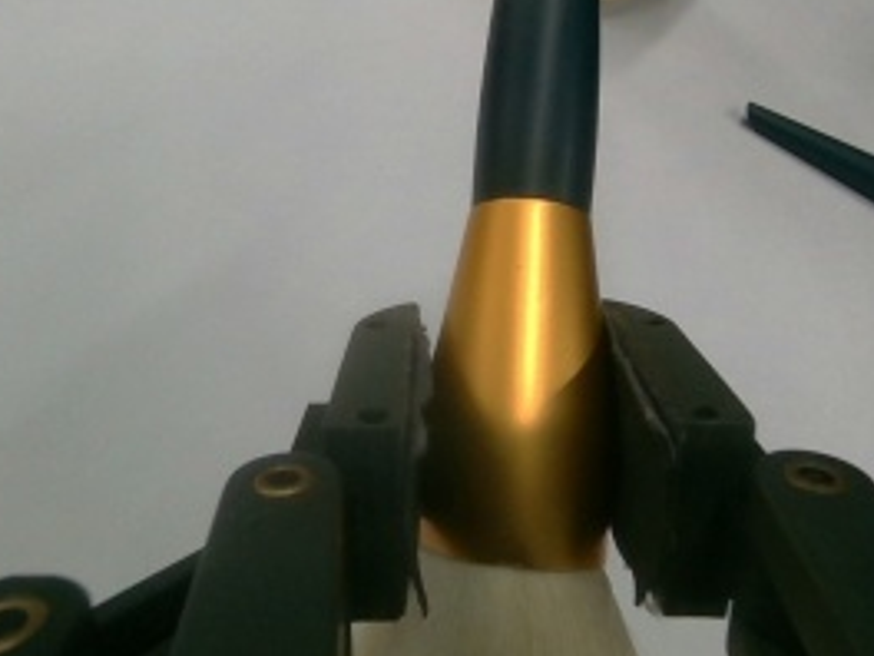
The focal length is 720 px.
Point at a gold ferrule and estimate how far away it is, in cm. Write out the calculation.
Position in the image: (514, 462)
Endpoints: (516, 200), (516, 564)
Size in the image = 564 - 200 = 364 px
Real size ~ 4.1 cm
Depth = focal length * real size / size in the image = 720 * 4.1 / 364 = 8.1 cm
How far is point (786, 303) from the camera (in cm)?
25.0
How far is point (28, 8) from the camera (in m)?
0.231
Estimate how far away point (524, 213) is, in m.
0.084
